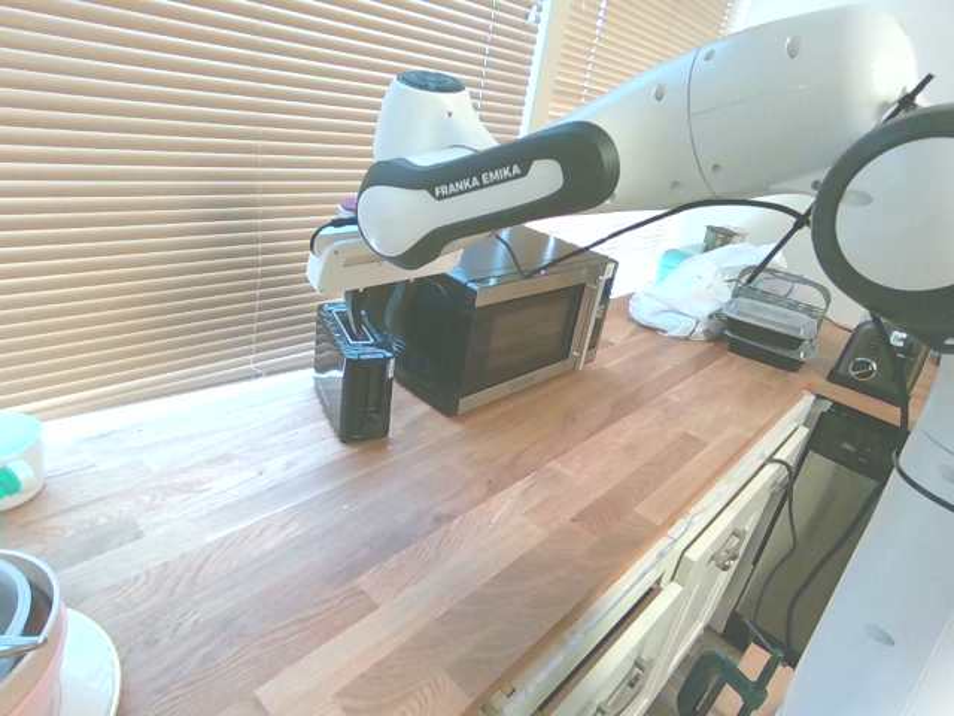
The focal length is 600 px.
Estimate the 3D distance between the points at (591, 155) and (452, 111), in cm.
21.2
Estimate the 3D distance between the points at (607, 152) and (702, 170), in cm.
6.5
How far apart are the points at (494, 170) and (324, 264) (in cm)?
28.5
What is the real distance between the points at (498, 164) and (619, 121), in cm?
9.1
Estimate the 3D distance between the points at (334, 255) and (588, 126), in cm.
34.5
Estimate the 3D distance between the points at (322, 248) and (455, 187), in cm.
24.3
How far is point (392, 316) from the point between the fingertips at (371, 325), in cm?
3.1
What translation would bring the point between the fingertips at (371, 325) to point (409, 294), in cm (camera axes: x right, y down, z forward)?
5.4, -4.0, -2.4
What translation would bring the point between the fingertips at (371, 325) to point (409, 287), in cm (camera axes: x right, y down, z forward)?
5.5, -4.9, -3.6
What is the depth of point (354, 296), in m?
0.740
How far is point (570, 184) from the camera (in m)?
0.423
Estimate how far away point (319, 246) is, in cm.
66.1
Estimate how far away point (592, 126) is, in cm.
41.3
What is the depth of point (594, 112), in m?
0.418
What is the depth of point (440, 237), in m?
0.503
